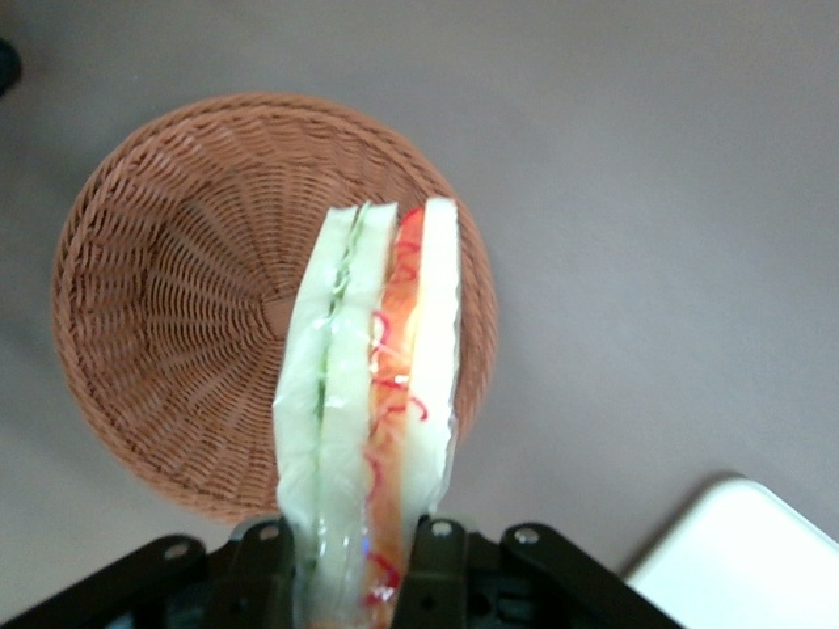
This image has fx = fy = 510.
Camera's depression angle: 82°
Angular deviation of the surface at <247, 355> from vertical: 89°
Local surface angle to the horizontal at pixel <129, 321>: 62°
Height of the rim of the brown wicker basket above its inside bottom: 4.4 centimeters
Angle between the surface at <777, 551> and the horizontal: 0°
